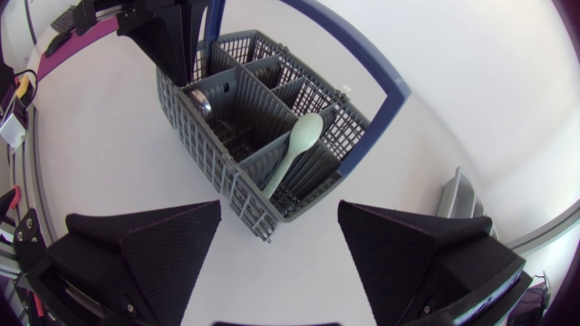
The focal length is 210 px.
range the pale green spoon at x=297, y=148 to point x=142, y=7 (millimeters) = 175
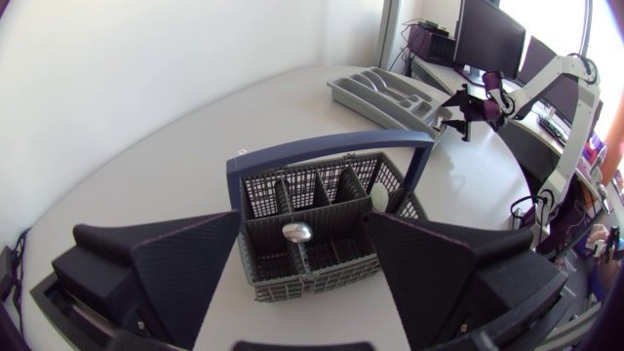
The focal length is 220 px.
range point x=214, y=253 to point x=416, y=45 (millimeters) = 1503
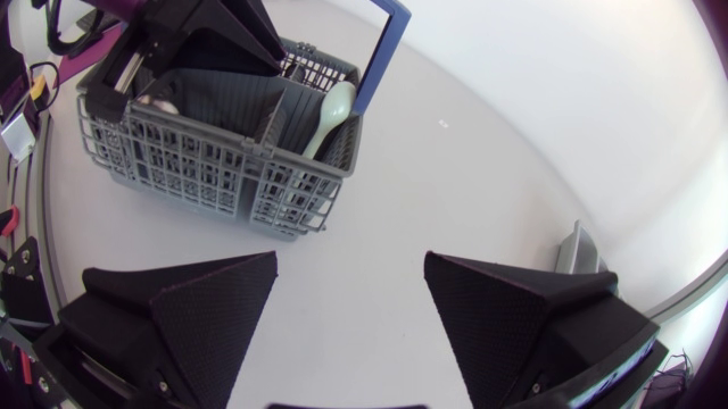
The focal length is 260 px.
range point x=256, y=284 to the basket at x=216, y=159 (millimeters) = 111
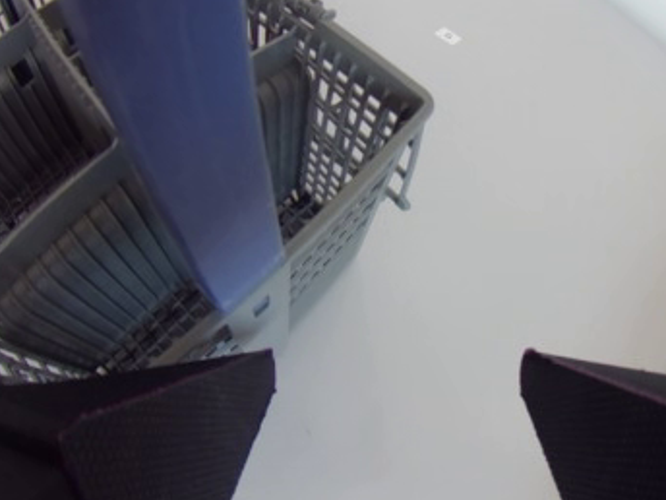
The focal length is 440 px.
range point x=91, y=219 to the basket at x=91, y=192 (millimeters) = 9
